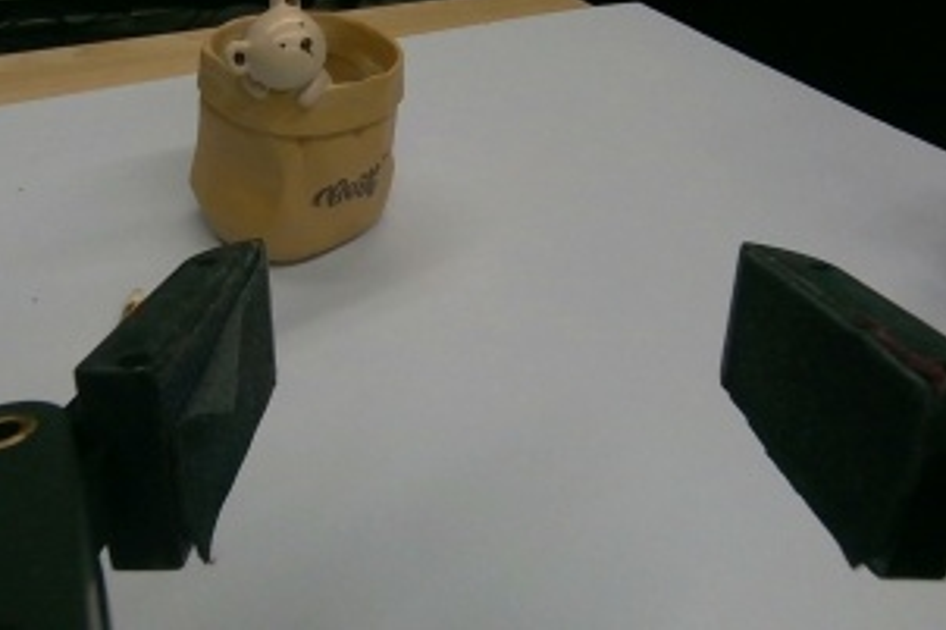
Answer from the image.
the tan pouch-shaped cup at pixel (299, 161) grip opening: 0.074 metres
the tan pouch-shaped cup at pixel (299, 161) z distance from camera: 0.250 metres
